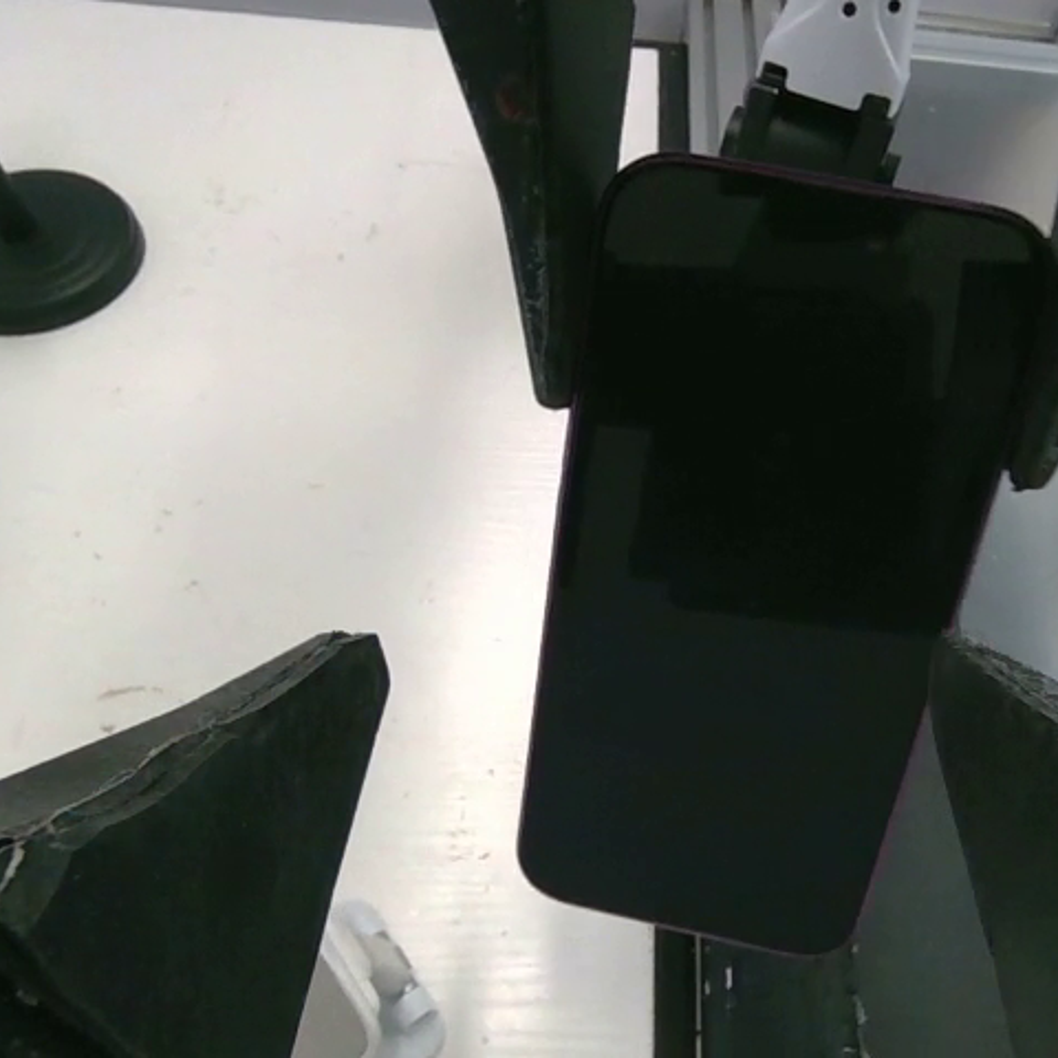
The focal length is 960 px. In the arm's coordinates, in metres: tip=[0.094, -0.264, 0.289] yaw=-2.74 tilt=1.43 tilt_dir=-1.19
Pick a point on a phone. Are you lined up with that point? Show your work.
Phone: at (799, 373)
Spot straight below the gripper: (627, 743)
Offset right in the picture ≈ 0.022 m
Offset up in the picture ≈ 0.042 m
Picture right, in the arm's axes = (cos(yaw), sin(yaw)) = (cos(-2.74), sin(-2.74)) = (-0.920, -0.391)
Picture up, in the arm's axes = (-sin(yaw), cos(yaw)) = (0.391, -0.920)
Move = offset right × picture right + offset up × picture up = 0.022 × (-0.920, -0.391) + 0.042 × (0.391, -0.920) = (-0.004, -0.047) m
Target = tip + move = (0.094, -0.264) + (-0.004, -0.047) = (0.090, -0.311) m
Distance to move = √((-0.004)² + (-0.047)²) = 0.047 m
Lined up (within 0.02 m)? 0.047 ≥ 0.02, so no
